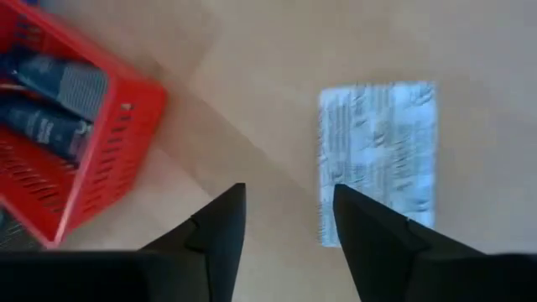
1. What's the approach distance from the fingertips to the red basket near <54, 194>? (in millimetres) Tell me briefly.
66 millimeters forward.
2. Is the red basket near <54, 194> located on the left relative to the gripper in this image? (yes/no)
yes
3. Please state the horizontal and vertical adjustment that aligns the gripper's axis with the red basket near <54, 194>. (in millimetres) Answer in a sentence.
It's 156 millimeters left and 38 millimeters down in the gripper's frame.
